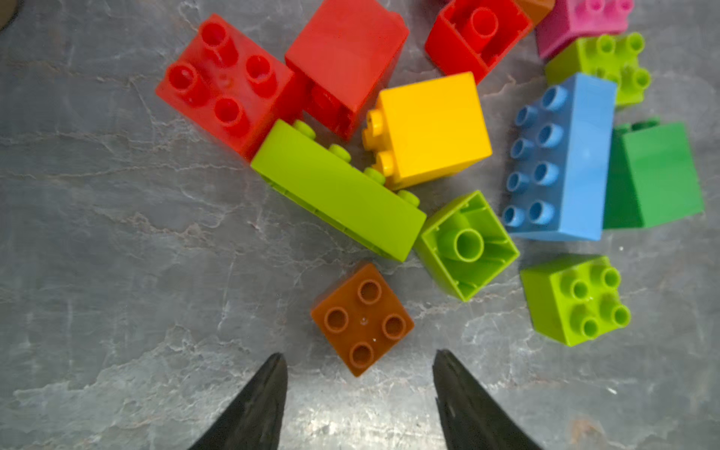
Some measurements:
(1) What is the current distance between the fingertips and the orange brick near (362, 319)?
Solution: approximately 0.7 inches
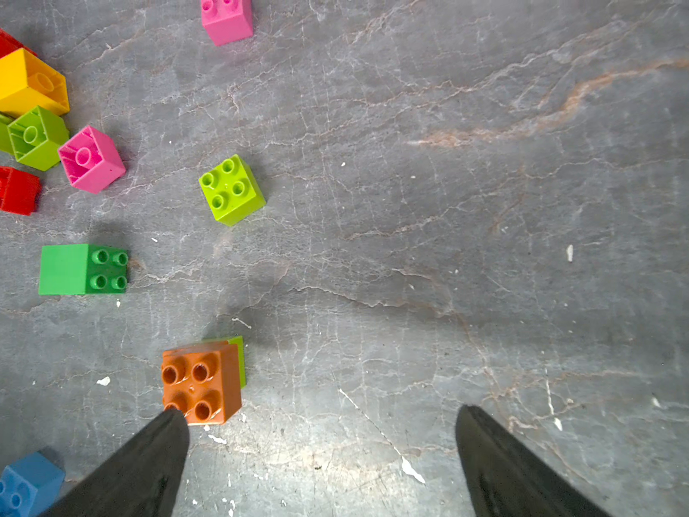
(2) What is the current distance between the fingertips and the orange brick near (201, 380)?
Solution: approximately 2.8 inches
